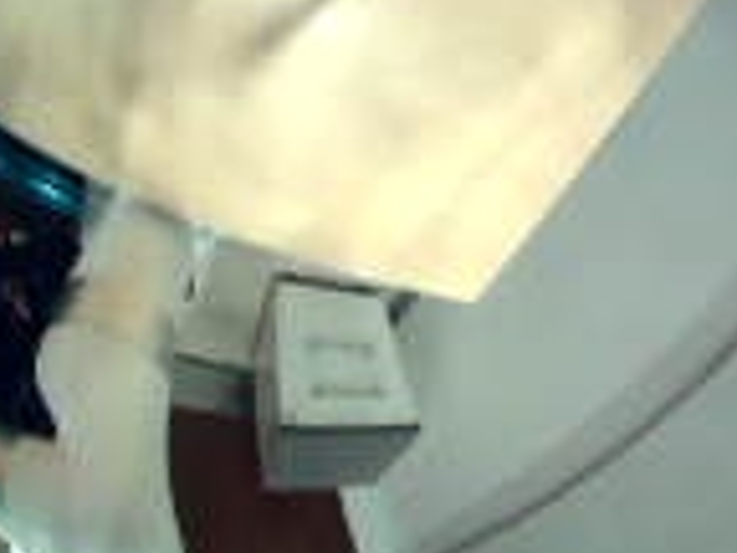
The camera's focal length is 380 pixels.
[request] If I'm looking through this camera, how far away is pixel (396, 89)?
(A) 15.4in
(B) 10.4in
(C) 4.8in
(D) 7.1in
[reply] (B)
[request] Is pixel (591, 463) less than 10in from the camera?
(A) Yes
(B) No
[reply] (B)
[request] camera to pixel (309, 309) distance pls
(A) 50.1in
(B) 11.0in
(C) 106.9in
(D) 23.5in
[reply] (A)
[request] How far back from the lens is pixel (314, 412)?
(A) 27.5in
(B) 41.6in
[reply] (B)
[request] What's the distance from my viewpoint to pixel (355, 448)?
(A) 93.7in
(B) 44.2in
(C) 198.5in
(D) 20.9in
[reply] (B)
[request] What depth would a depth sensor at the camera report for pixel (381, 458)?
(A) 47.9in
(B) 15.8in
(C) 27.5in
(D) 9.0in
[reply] (A)
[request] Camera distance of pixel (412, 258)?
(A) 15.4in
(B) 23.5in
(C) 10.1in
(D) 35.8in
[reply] (A)
